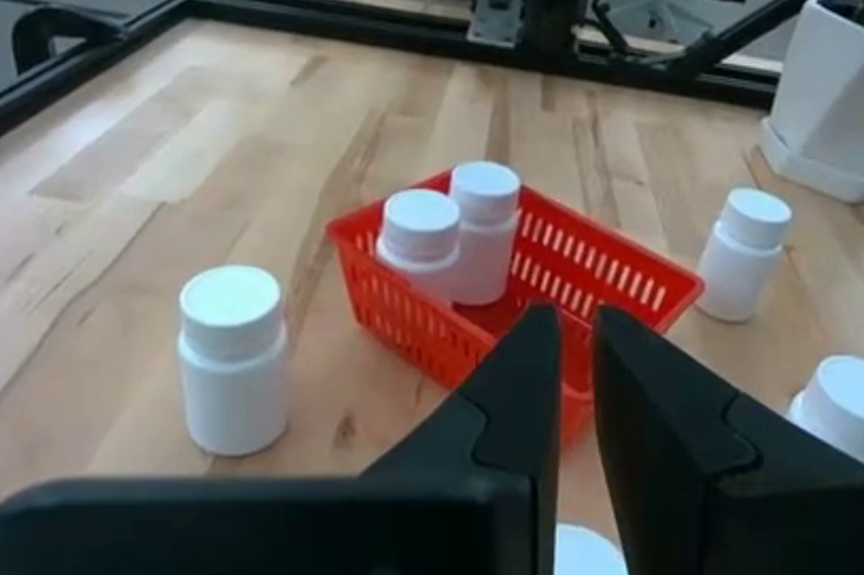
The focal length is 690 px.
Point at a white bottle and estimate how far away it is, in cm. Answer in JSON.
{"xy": [234, 332], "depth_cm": 24.4}
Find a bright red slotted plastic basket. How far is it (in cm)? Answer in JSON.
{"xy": [582, 268], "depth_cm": 37.0}
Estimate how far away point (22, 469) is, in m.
0.258
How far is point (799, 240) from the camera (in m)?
0.499
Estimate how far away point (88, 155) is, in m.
0.445
